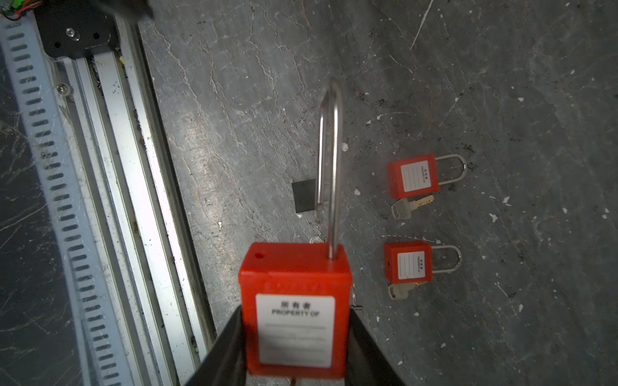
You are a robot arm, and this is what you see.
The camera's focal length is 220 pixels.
Q: If something struck the red padlock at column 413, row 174 on its right as seen in the photo, would the red padlock move toward the edge or the middle of the frame?
A: the middle
Q: Suppose a half-photo thumbnail must include the red padlock. Which half, right or left, should it show?
A: right
Q: Trimming one side off the image so that the key at column 402, row 208 is cut out, which side goes, the right or left?
A: right
